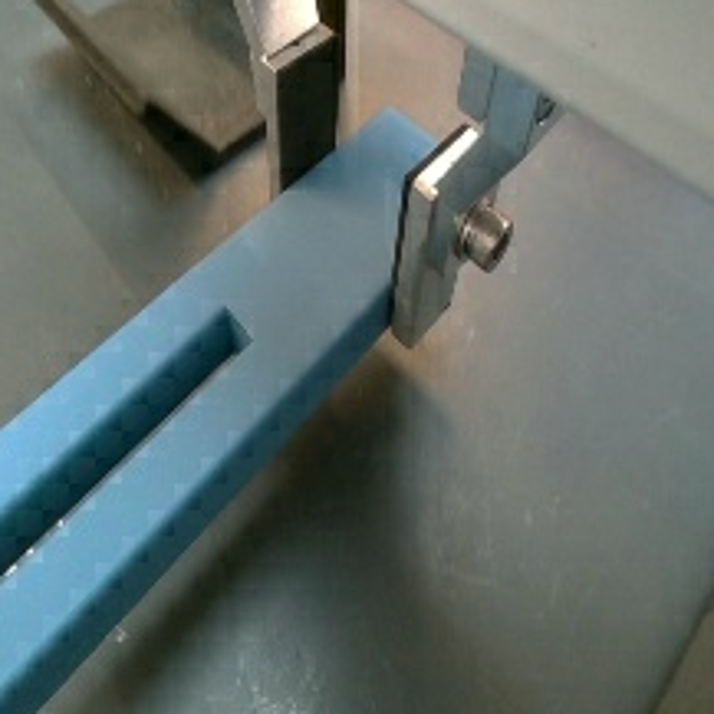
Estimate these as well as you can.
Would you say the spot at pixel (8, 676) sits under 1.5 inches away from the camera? nope
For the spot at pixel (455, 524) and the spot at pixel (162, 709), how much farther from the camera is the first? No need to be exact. approx. 1 inch
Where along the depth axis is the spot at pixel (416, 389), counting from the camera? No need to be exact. approx. 7 inches
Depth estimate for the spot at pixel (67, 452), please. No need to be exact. approx. 4 inches
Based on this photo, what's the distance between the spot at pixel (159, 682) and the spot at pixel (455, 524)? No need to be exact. approx. 3 inches
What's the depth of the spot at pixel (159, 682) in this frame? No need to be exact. approx. 5 inches
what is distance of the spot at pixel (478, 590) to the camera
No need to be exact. approx. 6 inches
